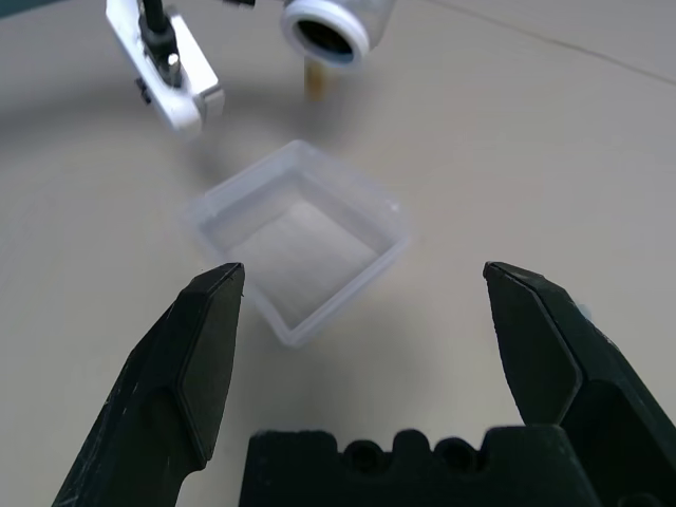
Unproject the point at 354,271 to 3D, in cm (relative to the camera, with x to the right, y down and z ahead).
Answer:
(1.5, 1.3, 28.7)

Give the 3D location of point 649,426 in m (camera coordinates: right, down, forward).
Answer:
(0.051, 0.028, 0.067)

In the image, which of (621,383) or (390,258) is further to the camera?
(390,258)

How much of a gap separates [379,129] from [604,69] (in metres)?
0.26

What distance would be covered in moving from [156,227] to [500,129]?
31.3 cm

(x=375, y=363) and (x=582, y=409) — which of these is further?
(x=375, y=363)

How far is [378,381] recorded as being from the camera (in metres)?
0.24

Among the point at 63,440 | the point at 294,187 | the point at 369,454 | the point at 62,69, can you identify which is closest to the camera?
the point at 369,454

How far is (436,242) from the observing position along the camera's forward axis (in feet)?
0.99

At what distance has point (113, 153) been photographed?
1.309 feet

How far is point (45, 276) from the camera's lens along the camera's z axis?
11.93 inches

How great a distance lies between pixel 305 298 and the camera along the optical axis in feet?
0.90

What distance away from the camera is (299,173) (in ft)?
1.10

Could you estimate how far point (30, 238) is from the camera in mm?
330

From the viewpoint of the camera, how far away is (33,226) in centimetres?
33.9

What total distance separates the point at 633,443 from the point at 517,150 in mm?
336

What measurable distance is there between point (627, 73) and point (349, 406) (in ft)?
1.48
